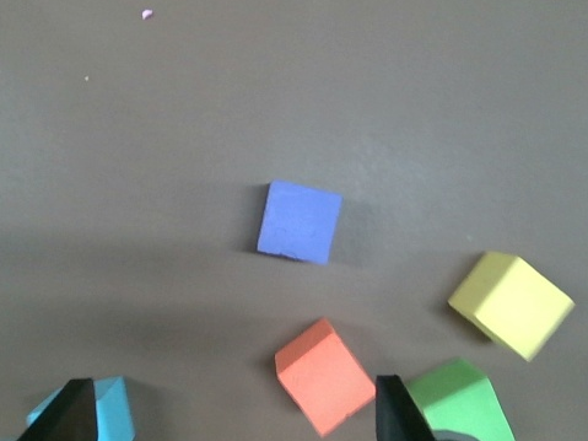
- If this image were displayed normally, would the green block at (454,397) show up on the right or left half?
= right
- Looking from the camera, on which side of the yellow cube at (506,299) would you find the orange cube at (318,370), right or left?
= left
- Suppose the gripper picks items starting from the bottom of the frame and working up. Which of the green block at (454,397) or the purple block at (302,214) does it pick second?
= the purple block
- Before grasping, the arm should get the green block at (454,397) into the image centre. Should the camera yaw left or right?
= right
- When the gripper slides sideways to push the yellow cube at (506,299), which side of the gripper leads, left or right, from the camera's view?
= right
